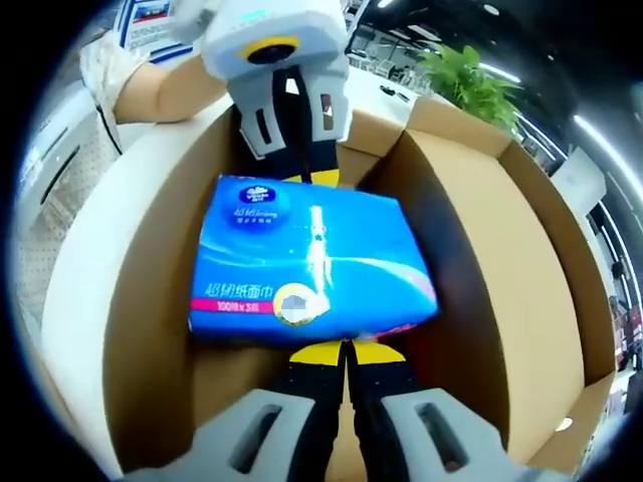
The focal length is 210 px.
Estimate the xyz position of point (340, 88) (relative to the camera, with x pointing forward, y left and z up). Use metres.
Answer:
(0.107, -0.001, 0.098)

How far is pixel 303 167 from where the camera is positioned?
5.49 inches

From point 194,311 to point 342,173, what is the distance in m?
0.193

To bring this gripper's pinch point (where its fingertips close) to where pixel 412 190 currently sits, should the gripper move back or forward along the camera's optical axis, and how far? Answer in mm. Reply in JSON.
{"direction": "forward", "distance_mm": 30}

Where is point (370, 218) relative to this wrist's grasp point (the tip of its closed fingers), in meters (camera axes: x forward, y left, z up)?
(0.003, -0.008, 0.072)

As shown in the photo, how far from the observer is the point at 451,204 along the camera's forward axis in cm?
11.8

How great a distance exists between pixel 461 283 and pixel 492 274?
1.9 centimetres

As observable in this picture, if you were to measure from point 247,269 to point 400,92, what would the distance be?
1.181m

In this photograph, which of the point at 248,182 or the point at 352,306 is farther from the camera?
the point at 248,182

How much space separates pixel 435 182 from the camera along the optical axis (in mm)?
134

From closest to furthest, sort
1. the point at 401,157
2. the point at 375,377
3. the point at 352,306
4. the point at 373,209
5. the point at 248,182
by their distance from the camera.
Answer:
the point at 375,377 < the point at 352,306 < the point at 248,182 < the point at 373,209 < the point at 401,157

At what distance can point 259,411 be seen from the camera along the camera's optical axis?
0.047 metres

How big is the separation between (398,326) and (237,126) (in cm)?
17.6

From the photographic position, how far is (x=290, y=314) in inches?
3.32

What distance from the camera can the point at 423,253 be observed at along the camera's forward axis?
13.5cm

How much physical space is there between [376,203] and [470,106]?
1.813ft

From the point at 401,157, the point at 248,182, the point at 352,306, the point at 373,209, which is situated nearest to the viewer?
the point at 352,306

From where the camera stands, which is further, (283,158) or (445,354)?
(283,158)

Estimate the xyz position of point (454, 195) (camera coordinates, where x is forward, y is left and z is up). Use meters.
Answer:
(0.124, -0.078, 0.033)

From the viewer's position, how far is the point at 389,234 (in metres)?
0.127

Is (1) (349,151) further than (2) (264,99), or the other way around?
(1) (349,151)

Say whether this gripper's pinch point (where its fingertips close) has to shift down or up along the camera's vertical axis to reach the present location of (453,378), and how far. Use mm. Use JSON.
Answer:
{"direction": "down", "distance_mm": 19}

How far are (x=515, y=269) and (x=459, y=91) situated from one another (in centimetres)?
56.6

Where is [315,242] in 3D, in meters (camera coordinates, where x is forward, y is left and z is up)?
(0.106, 0.012, 0.001)

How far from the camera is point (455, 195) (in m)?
0.125

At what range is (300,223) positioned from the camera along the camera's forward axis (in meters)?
0.110

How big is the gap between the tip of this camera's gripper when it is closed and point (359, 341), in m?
0.031
